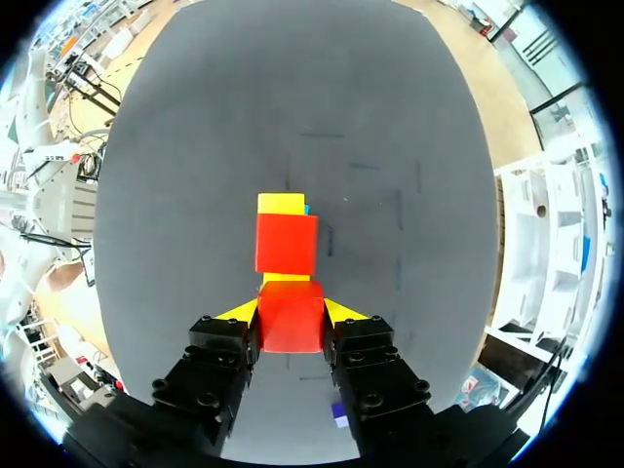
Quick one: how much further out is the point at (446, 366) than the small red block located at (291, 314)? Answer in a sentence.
The depth of the point at (446, 366) minus the depth of the small red block located at (291, 314) comes out to 12.4 cm.
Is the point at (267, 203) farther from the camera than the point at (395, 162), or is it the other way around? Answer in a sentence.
Checking the point at (267, 203) against the point at (395, 162), the farther from the camera turns out to be the point at (395, 162).
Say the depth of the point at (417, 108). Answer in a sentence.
The point at (417, 108) sits 22.3 cm from the camera.
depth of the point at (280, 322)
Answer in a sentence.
The camera's distance to the point at (280, 322) comes out to 8.7 cm.
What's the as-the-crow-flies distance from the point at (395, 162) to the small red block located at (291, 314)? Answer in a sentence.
The small red block located at (291, 314) lies at a distance from the point at (395, 162) of about 21.4 cm.
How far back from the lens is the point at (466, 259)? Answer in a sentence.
The depth of the point at (466, 259) is 21.6 cm.
